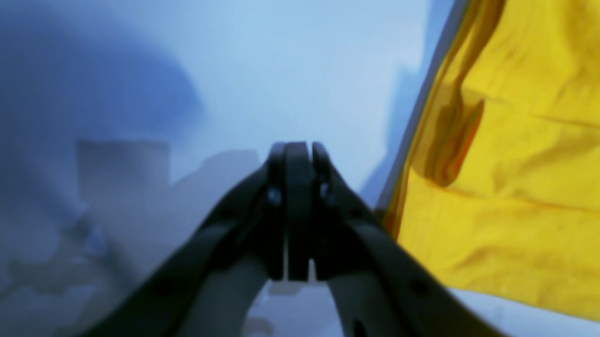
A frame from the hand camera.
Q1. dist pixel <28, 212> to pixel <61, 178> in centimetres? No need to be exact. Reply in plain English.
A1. Straight line: 3cm.

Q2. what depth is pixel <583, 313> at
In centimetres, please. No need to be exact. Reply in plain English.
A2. 17cm.

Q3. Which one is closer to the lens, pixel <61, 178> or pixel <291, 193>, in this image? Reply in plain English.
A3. Should be pixel <291, 193>.

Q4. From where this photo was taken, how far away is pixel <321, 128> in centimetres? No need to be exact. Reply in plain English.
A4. About 17cm.

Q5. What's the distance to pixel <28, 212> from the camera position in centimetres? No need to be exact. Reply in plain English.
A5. I'd say 18cm.

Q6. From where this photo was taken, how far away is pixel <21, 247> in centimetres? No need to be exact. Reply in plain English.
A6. It's 19cm away.

